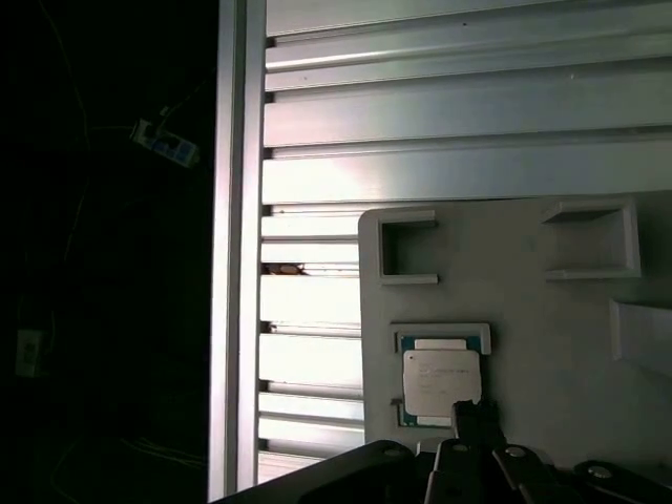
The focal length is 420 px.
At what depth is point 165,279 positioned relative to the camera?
4.009ft

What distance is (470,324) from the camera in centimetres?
22.7

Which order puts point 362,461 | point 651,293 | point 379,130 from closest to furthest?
point 362,461 → point 651,293 → point 379,130

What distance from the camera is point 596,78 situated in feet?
0.75

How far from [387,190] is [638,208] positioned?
13.4cm

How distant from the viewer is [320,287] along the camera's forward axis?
267mm

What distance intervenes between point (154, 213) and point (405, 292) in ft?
3.84

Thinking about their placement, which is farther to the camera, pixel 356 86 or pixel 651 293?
pixel 356 86

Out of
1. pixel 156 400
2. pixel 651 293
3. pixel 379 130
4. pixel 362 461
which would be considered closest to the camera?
pixel 362 461

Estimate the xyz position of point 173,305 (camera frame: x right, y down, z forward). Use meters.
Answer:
(-0.466, 0.131, 1.208)

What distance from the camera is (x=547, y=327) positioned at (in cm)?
22.3

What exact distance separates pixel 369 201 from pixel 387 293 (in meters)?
0.06

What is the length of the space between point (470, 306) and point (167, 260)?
114.1cm

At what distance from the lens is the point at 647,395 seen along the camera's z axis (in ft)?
0.68

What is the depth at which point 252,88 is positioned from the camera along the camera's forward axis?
27.8cm

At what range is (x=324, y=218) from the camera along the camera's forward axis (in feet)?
0.88

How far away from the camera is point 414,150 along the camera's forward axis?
257 mm

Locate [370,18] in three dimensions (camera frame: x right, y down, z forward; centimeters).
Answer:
(2.4, -15.8, 27.0)

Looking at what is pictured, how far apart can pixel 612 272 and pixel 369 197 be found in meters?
0.14

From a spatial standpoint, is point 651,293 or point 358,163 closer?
point 651,293

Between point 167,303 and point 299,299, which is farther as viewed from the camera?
point 167,303

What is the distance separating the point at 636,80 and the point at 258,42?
0.745ft

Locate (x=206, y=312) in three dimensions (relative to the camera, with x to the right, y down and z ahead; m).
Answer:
(-0.360, 0.148, 1.174)
